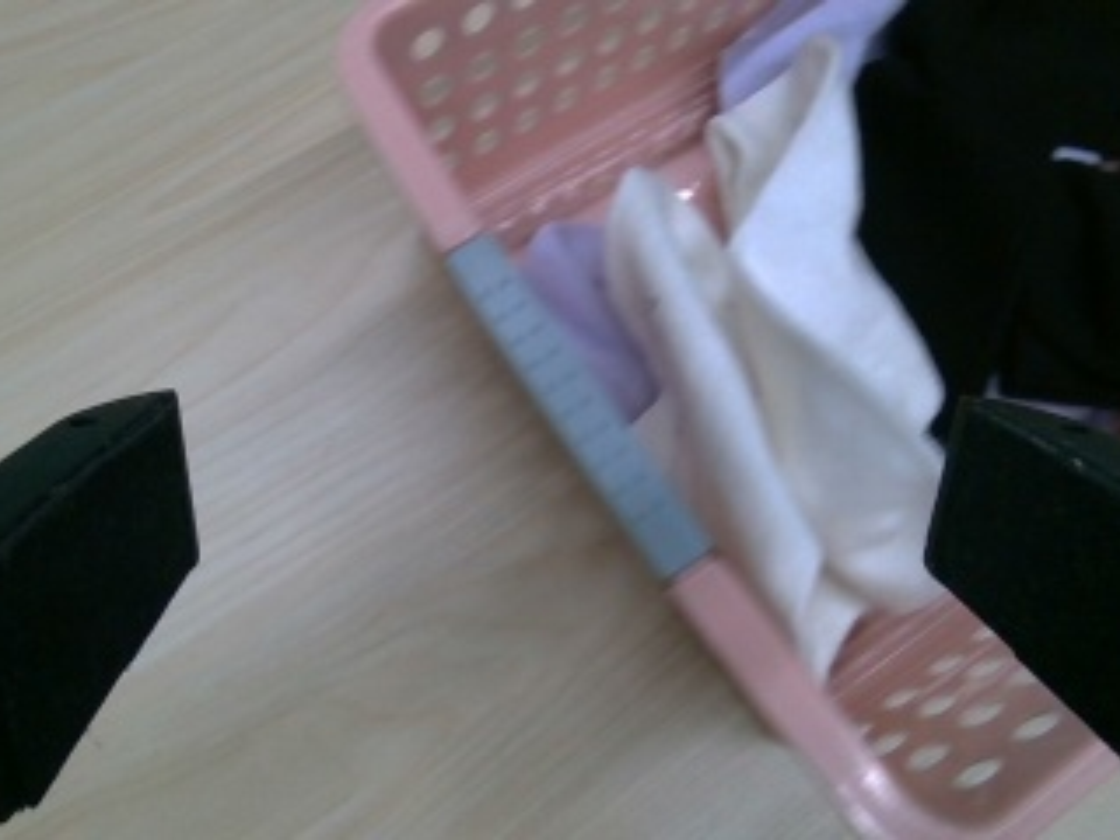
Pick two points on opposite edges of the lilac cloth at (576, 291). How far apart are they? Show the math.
Actual size ≈ 5.6 cm
Endpoints: (554, 226), (613, 399)
Size in the image = √((613 - 554)² + (399 - 226)²) = 183 px
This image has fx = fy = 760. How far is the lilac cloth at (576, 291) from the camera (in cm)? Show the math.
Distance = focal length × actual size / size in the image = 760 × 5.6 / 183 = 23.3 cm
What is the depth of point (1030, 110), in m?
0.24
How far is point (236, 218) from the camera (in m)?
0.25
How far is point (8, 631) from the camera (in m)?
0.06
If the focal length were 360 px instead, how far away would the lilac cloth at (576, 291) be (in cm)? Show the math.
Distance = focal length × actual size / size in the image = 360 × 5.6 / 183 = 11.0 cm
